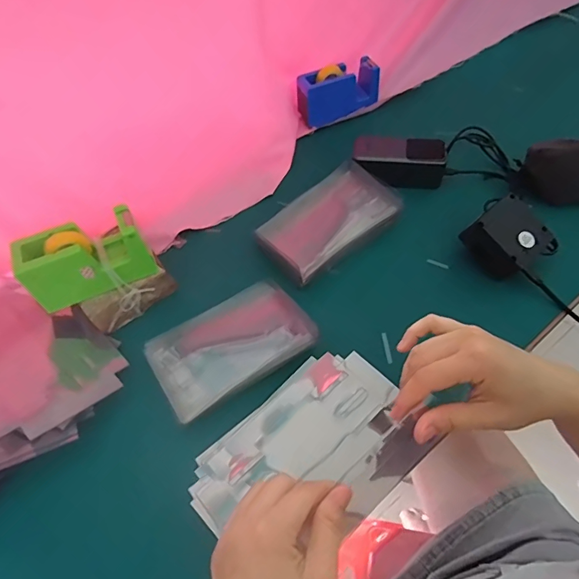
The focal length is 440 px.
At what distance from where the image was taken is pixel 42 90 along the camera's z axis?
18.80 inches

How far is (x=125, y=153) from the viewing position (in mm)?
549

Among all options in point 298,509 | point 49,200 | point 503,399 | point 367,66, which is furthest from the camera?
point 367,66

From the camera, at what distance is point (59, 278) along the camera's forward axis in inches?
18.19

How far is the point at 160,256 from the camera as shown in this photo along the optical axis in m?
0.603

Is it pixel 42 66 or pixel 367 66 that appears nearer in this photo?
pixel 42 66

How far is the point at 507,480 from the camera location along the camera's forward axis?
23.65 inches

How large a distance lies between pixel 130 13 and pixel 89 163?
0.176 m

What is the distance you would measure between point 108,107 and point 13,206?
15.8cm

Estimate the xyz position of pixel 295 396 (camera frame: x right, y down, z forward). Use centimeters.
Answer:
(0.7, 11.5, 47.4)

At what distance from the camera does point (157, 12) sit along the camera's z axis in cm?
51.2

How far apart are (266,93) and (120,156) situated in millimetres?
216

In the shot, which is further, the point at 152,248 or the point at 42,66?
the point at 152,248

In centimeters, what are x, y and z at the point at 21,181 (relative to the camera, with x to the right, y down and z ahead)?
(-30.2, -12.2, 49.7)

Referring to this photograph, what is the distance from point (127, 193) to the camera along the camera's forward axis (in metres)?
0.564

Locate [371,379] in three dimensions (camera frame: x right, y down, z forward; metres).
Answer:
(0.086, 0.094, 0.459)

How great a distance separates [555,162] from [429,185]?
0.527 feet

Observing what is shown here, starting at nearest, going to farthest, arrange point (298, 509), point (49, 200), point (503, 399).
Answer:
1. point (298, 509)
2. point (503, 399)
3. point (49, 200)

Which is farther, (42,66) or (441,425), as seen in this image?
(42,66)

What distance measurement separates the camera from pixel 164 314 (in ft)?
1.825

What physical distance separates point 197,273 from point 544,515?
20.61 inches

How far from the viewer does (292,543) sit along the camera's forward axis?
25.5 centimetres

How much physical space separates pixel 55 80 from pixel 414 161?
0.449 m
